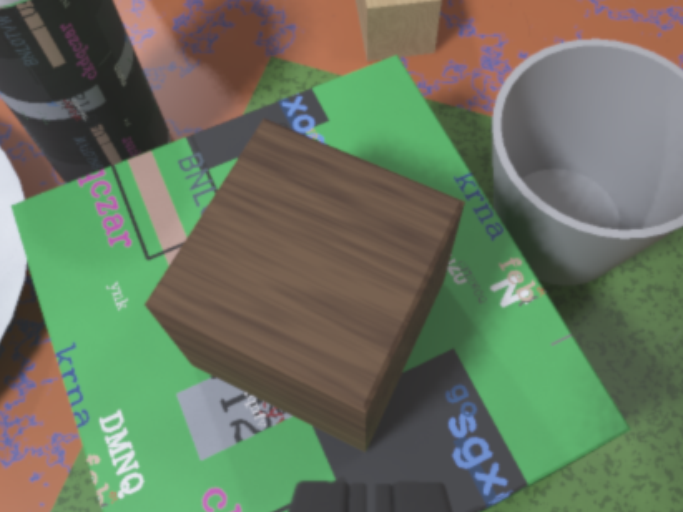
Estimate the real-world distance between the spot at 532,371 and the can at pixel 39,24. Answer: 0.189 m.
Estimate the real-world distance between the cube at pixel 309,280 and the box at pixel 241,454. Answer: 0.071 m.
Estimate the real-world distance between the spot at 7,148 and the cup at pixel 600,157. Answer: 0.273 m.
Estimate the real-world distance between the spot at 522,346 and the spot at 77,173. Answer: 0.198 m.
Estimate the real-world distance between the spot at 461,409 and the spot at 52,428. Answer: 0.170 m.
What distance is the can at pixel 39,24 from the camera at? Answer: 0.237 m.
